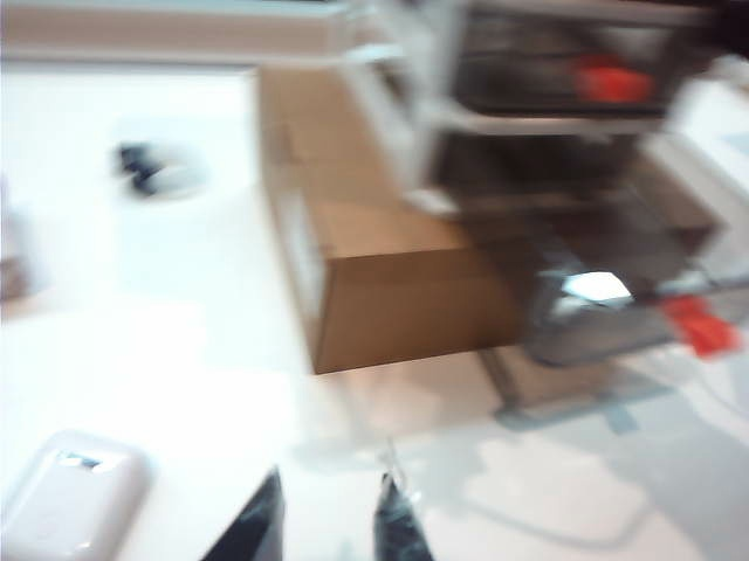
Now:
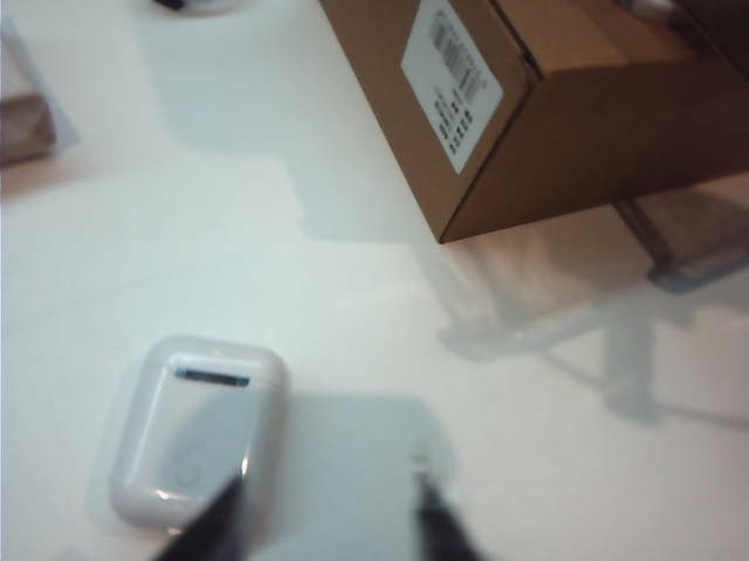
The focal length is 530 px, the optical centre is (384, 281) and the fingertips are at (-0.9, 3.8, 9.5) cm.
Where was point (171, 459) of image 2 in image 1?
[37, 518]
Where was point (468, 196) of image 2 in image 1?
[323, 339]
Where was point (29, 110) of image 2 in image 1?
[14, 266]
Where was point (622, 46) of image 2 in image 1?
[411, 239]
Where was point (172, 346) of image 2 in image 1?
[63, 438]
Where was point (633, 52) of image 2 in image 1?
[420, 243]
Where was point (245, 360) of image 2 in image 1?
[113, 452]
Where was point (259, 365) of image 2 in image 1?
[125, 457]
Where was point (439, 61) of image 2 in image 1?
[303, 241]
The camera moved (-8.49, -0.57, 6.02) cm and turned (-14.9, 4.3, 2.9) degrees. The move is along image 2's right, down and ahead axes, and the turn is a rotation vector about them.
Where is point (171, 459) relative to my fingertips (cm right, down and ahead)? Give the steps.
Match in image 1: (37, 518)
Lens distortion: small
With the camera's turn undone = (37, 518) rotated by (14.9, -4.3, -2.9) degrees = (18, 391)
Parallax in x = 18 - 171 = -153 px
Pixels from centre = 18 - 384 = -366 px
Depth = (focal length · move right - pixels from centre · move ahead) / parallax = (530 · (-8.49) - (-366) · 6.02) / (-153) = (-4499.7 - (-2203.32)) / (-153) = -2296.38 / (-153) = 15.0 cm
Right of the camera = (x - centre x) · depth / focal length = (171 - 384) · 15.0 / 530 = -6.0 cm
Down from the camera = (y - centre y) · depth / focal length = (459 - 281) · 15.0 / 530 = 5.0 cm
Offset = (right, down, depth) - fingertips = (-6.0, 5.0, 15.0) - (-0.9, 3.8, 9.5) = (-5.1, 1.2, 5.5) cm
Between the fingers? no
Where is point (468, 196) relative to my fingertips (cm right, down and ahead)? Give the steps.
Match in image 1: (323, 339)
Lens distortion: small
With the camera's turn undone = (323, 339) rotated by (14.9, -4.3, -2.9) degrees = (281, 204)
Parallax in x = 281 - 468 = -187 px
Pixels from centre = 281 - 384 = -103 px
Depth = (focal length · move right - pixels from centre · move ahead) / parallax = (530 · (-8.49) - (-103) · 6.02) / (-187) = (-4499.7 - (-620.06)) / (-187) = -3879.64 / (-187) = 20.7 cm
Right of the camera = (x - centre x) · depth / focal length = (468 - 384) · 20.7 / 530 = 3.3 cm
Down from the camera = (y - centre y) · depth / focal length = (196 - 281) · 20.7 / 530 = -3.3 cm
Offset = (right, down, depth) - fingertips = (3.3, -3.3, 20.7) - (-0.9, 3.8, 9.5) = (4.2, -7.1, 11.2) cm
Between the fingers? no
